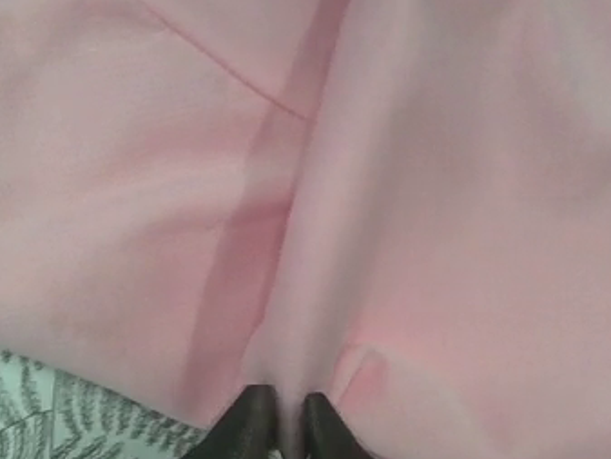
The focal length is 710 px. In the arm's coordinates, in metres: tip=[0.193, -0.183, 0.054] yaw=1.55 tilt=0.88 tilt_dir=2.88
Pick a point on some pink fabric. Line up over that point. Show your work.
Pink fabric: at (446, 153)
Going straight down, the gripper lands at: (280, 402)
Gap right in the picture ~ 0.046 m
Gap up in the picture ~ 0.058 m
Picture right, in the arm's axes = (cos(yaw), sin(yaw)) = (cos(1.55), sin(1.55)) = (0.021, 1.000)
Picture up, in the arm's axes = (-sin(yaw), cos(yaw)) = (-1.000, 0.021)
Move = gap right * picture right + gap up * picture up = 0.046 * (0.021, 1.000) + 0.058 * (-1.000, 0.021) = (-0.057, 0.047) m
New position = tip + move = (0.193, -0.183) + (-0.057, 0.047) = (0.136, -0.136) m
Length of the move = sqrt((-0.057)**2 + 0.047**2) = 0.074 m
Lined up to begin with (within 0.02 m)? 0.074 >= 0.02, so no
